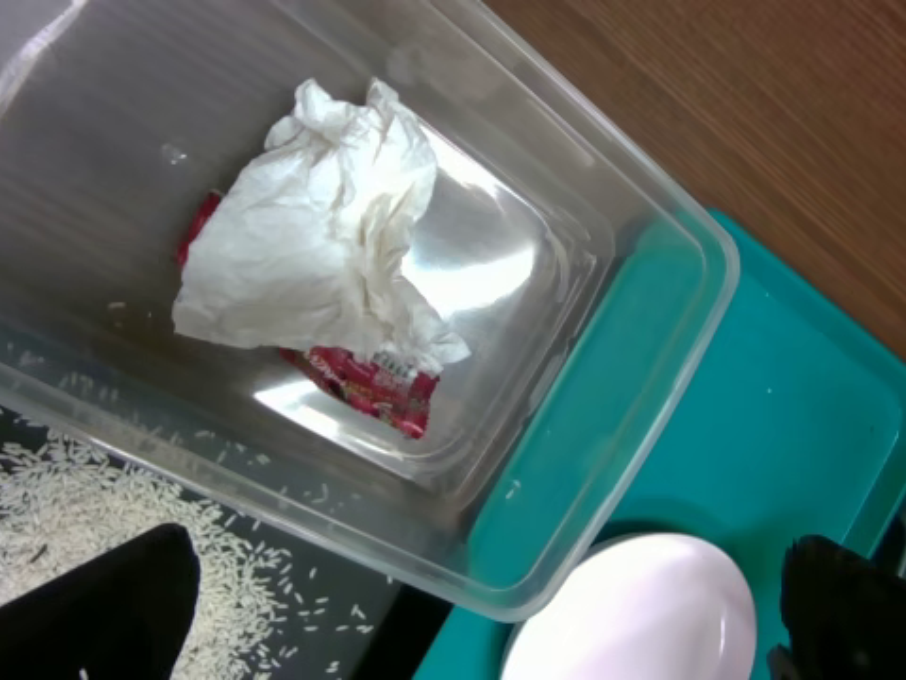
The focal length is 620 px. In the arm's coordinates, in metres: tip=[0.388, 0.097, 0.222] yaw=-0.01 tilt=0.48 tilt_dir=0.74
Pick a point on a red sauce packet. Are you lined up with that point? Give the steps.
Red sauce packet: at (387, 390)
Going straight down, the gripper lands at: (341, 363)
Gap right in the image ≈ 0.020 m
Gap up in the image ≈ -0.014 m
Image right, in the arm's axes = (cos(yaw), sin(yaw)) = (cos(-0.01), sin(-0.01)) = (1.000, -0.010)
Image up, in the arm's axes = (-sin(yaw), cos(yaw)) = (0.010, 1.000)
Move = gap right · image right + gap up · image up = 0.020 · (1.000, -0.010) + (-0.014) · (0.010, 1.000) = (0.020, -0.014) m
New position = tip + move = (0.388, 0.097) + (0.020, -0.014) = (0.408, 0.083) m
Distance to move = √(0.020² + (-0.014)²) = 0.024 m
Lined up (within 0.02 m)? 0.024 ≥ 0.02, so no
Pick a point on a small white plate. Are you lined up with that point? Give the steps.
Small white plate: at (648, 616)
Going straight down, the gripper lands at: (341, 363)
Gap right in the image ≈ 0.197 m
Gap up in the image ≈ -0.186 m
Image right, in the arm's axes = (cos(yaw), sin(yaw)) = (cos(-0.01), sin(-0.01)) = (1.000, -0.010)
Image up, in the arm's axes = (-sin(yaw), cos(yaw)) = (0.010, 1.000)
Move = gap right · image right + gap up · image up = 0.197 · (1.000, -0.010) + (-0.186) · (0.010, 1.000) = (0.195, -0.188) m
New position = tip + move = (0.388, 0.097) + (0.195, -0.188) = (0.583, -0.091) m
Distance to move = √(0.195² + (-0.188)²) = 0.271 m
Lined up (within 0.02 m)? 0.271 ≥ 0.02, so no
